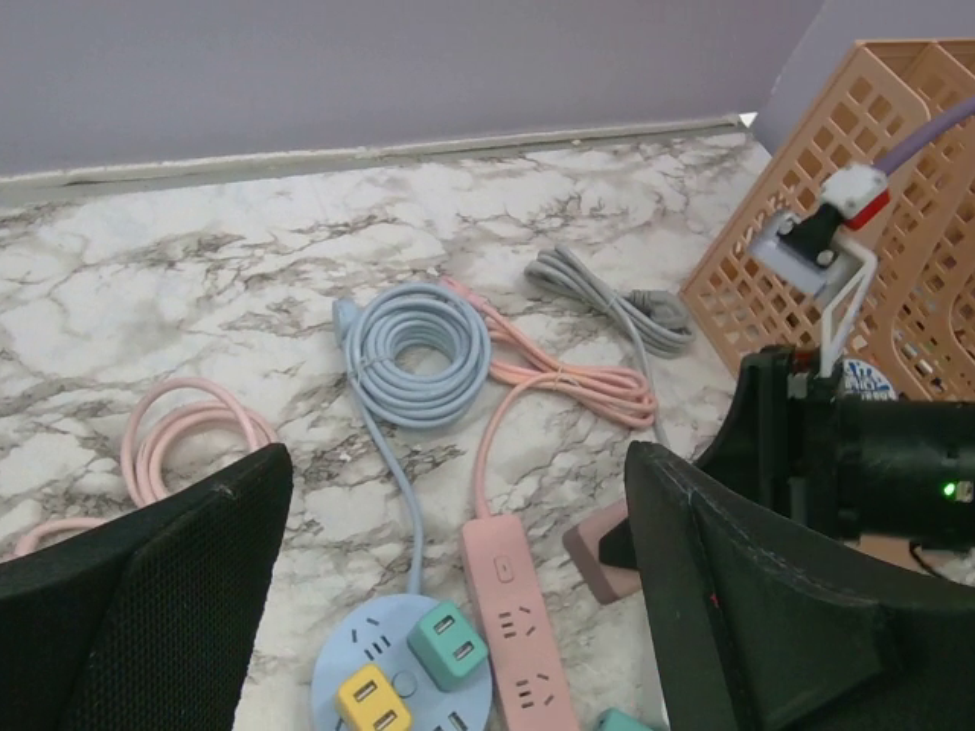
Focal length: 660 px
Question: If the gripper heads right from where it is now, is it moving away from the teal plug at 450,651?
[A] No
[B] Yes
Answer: B

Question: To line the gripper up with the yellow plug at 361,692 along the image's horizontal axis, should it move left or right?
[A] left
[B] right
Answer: A

